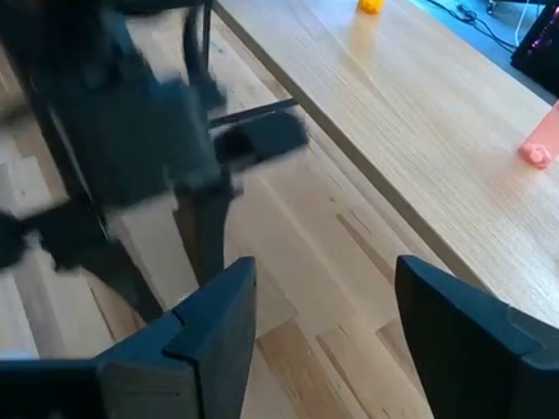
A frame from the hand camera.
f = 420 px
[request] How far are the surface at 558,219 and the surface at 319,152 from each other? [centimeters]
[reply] 26.0 centimeters
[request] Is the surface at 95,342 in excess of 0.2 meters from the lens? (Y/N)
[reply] Y
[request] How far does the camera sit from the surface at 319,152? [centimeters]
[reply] 46.4 centimeters
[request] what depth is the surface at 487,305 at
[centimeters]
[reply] 7.5 centimeters
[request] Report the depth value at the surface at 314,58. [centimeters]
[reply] 30.8 centimeters
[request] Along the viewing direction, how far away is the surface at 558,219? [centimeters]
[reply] 24.8 centimeters
